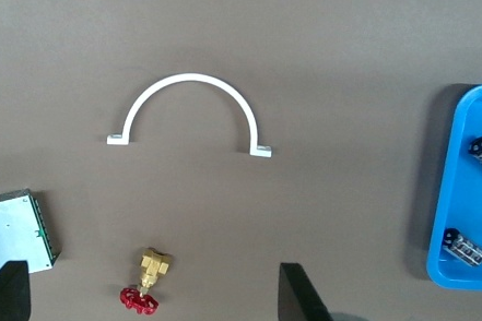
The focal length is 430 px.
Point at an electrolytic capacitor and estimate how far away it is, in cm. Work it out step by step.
Position in the image: (455, 241)
Edge pixels: (444, 234), (481, 262)
Size in the image = sqrt((481 - 444)^2 + (262 - 234)^2) = 46 px
True size ≈ 5.5 cm
Depth = focal length * true size / size in the image = 430 * 5.5 / 46 = 51.4 cm
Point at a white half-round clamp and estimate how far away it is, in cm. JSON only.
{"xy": [260, 151], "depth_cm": 50.7}
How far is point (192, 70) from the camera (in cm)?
51.5
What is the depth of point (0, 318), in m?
0.128
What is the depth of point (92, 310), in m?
0.575
